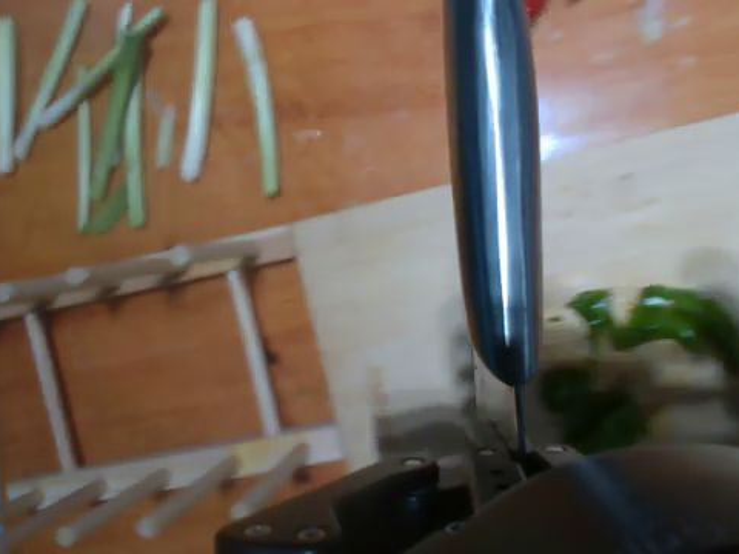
**Question:** At what distance from the camera does point x=276, y=182 appear (inches)? Just the number.
**Answer:** 15.5

**Question:** what depth is point x=68, y=433 at
Use inches. Just the number.
**Answer:** 16.7

**Question:** distance from camera to point x=77, y=423 (inches)? Just the number.
**Answer:** 17.0

**Question:** Less than 40 inches between the lens and point x=20, y=25? Yes or no?
**Answer:** yes

**Question:** Checking: how far is point x=73, y=448 from my camera right now (inches)? Just the number.
**Answer:** 16.8

